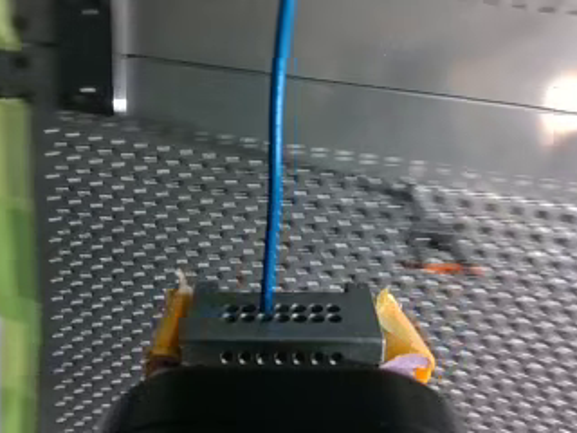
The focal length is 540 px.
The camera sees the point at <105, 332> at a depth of 51.9 cm.
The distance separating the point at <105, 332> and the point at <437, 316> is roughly 31.1 cm.
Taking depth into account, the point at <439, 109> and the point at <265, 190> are 15.2 cm apart.
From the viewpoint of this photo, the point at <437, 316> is 47.4 cm away.
